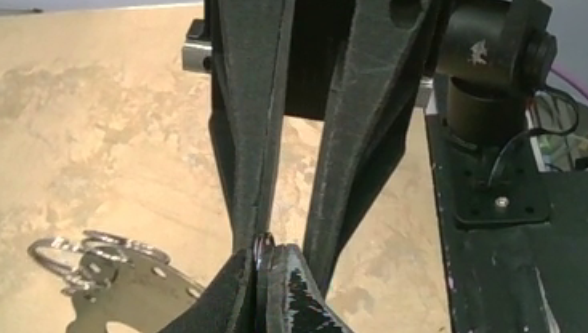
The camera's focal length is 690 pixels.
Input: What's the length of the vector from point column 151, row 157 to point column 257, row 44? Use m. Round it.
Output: Close to 0.46m.
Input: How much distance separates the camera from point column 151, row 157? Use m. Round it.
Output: About 0.61m.
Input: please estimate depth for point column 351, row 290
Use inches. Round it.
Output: Close to 19in.
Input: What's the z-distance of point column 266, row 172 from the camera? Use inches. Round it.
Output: It's roughly 6in from the lens.
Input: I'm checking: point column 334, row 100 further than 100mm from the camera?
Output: Yes.
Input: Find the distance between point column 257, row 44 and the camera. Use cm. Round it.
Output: The depth is 16cm.
